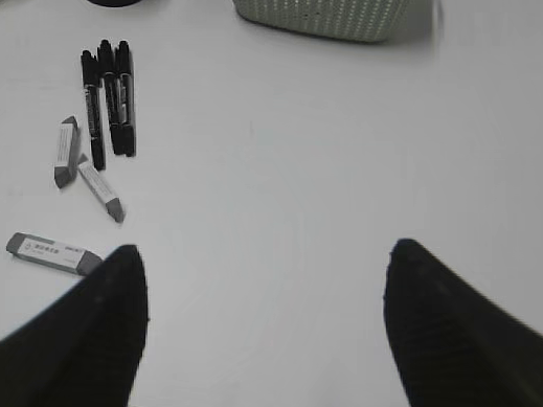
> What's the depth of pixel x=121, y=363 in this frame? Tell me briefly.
From the lens, pixel x=121, y=363 is about 10 centimetres away.
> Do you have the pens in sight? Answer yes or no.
yes
